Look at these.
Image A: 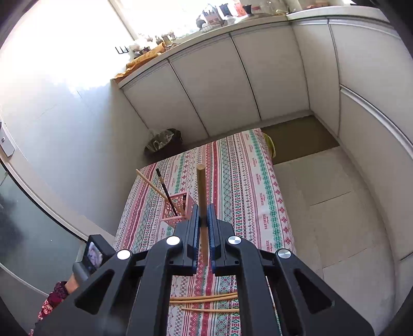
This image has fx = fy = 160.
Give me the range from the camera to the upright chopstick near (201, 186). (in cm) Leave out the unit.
9.5

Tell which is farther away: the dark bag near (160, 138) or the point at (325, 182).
dark bag near (160, 138)

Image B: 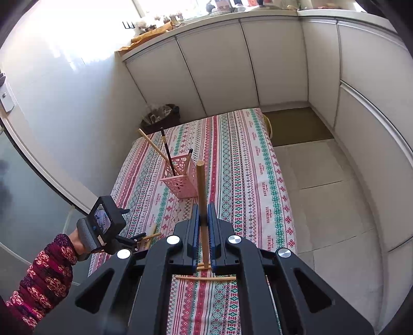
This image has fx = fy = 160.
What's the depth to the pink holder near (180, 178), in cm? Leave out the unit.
37.4

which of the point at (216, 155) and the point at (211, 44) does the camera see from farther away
point at (211, 44)

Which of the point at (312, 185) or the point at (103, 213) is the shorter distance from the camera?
point at (103, 213)

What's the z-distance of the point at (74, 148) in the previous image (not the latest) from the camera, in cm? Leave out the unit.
54.2

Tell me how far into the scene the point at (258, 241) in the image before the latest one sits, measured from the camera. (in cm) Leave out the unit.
32.7

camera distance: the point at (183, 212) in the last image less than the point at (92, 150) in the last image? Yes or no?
Yes

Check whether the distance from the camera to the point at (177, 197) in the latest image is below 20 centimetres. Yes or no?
No

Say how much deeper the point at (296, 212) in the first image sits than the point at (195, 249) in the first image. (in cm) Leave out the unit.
54.1

